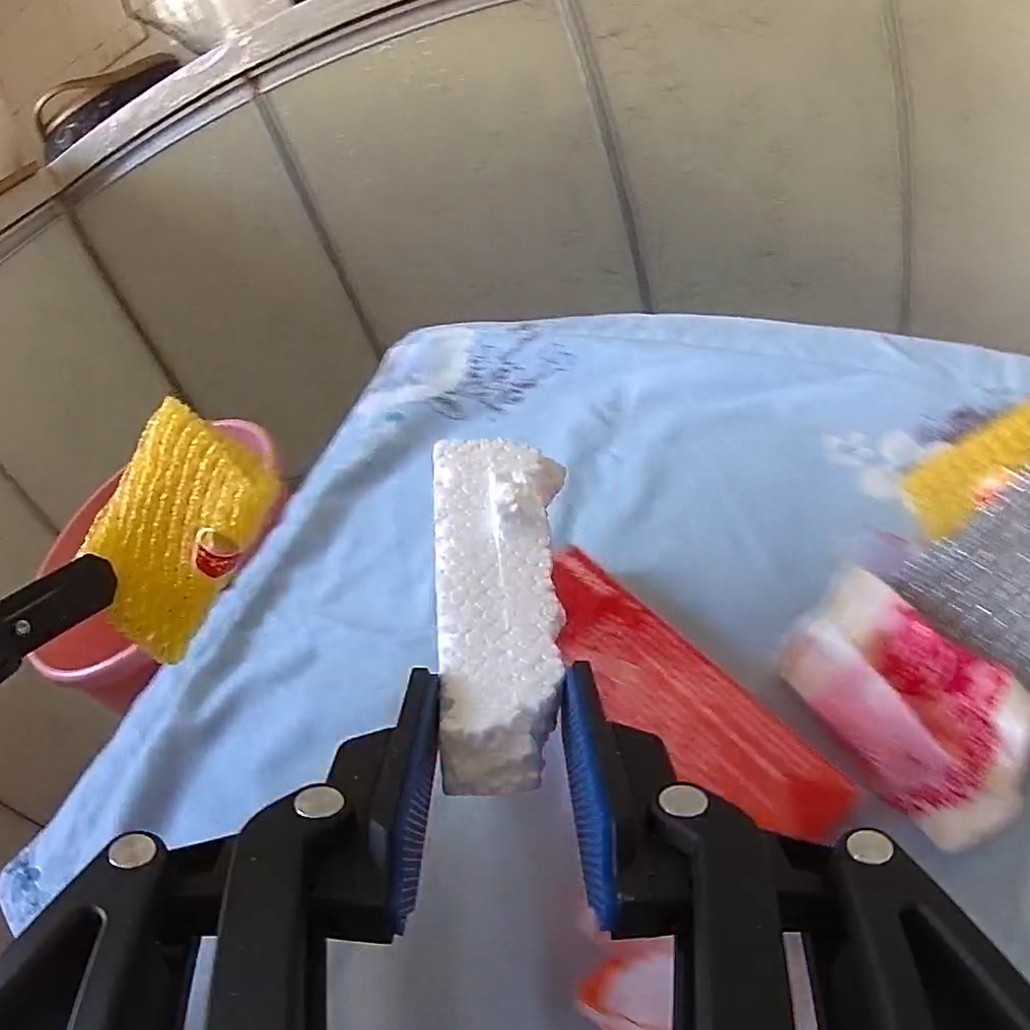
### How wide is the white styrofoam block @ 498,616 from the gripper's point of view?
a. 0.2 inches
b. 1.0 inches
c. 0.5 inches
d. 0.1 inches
b

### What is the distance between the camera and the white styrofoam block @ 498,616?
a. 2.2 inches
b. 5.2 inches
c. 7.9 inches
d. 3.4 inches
b

